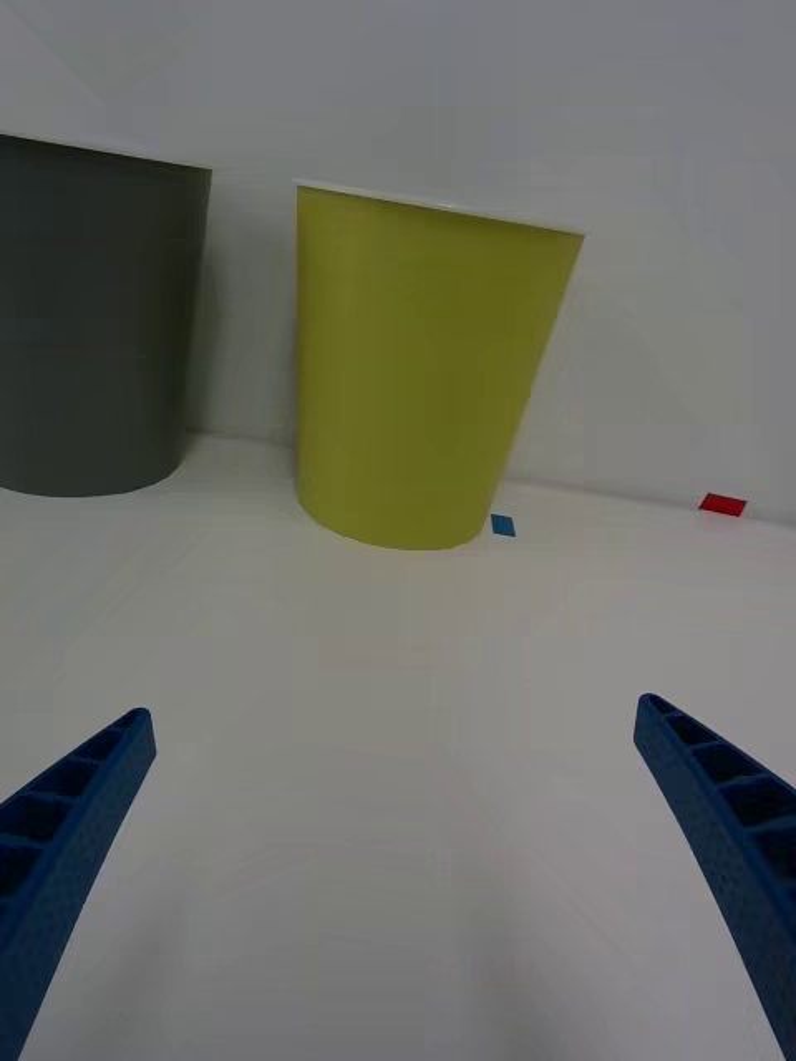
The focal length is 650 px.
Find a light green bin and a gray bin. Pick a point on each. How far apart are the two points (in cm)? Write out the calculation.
Light green bin: pixel (422, 390), depth ≈ 41.6 cm
Gray bin: pixel (92, 325), depth ≈ 41.7 cm
Offset across the image ≈ 21.7 cm
Depth offset = 41.7 − 41.6 = 0.1 cm
Total distance = √(offset across the image² + depth offset²) = √(21.7² + 0.1²) = 21.7 cm
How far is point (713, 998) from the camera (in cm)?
22.7
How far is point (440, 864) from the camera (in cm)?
25.6
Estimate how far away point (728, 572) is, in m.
0.54
